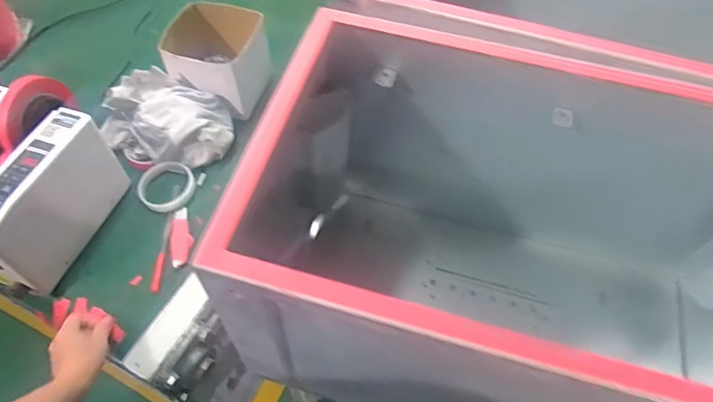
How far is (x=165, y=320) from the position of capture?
0.621 meters

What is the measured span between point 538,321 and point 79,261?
63.5 centimetres

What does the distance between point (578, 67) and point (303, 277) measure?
413mm

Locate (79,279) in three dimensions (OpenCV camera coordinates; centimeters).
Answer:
(-38.2, 10.8, 65.5)

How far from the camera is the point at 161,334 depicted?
0.610 metres

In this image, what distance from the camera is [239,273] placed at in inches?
13.60

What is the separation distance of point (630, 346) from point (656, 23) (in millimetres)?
510

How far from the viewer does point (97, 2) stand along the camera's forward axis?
1.037m

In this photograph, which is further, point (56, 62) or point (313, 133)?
point (56, 62)

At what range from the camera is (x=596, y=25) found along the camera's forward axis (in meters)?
0.849

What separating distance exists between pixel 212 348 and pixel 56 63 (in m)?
0.659

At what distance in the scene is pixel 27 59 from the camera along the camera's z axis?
0.922m

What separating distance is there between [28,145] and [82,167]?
2.59 inches

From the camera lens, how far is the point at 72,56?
0.943m

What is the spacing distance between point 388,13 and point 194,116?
352mm

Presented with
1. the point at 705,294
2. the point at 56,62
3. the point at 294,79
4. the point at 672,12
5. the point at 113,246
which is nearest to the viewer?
the point at 294,79

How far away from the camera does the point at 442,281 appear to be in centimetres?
67.4

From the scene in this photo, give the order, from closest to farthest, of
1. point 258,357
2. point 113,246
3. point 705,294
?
point 258,357 → point 705,294 → point 113,246

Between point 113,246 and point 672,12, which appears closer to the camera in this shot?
point 113,246

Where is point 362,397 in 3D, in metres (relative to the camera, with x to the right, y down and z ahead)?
(0.006, 0.225, 0.545)

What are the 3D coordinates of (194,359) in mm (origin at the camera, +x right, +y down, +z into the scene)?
(-212, 207, 618)

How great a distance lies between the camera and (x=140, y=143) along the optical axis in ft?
2.498

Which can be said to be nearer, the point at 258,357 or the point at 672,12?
the point at 258,357
